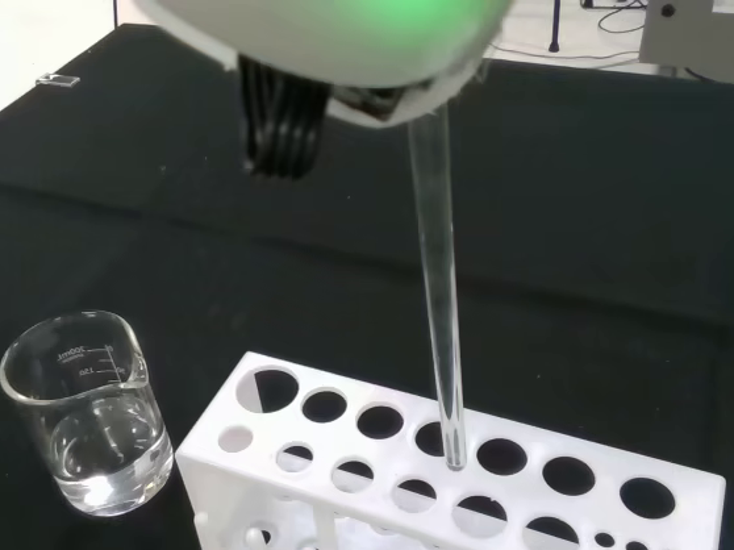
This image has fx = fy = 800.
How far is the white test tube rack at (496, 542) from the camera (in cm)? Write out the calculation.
Real span ≈ 23.5 cm
Opposite edges: (188, 491), (722, 496)
Span in the image = √((722 − 188)² + (496 − 491)²) = 534 px
Distance from the camera = focal length × real span ÷ span in the image = 800 × 23.5 ÷ 534 = 35.2 cm
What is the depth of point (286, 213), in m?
0.66
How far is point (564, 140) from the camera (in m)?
0.70
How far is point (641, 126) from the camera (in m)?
0.71
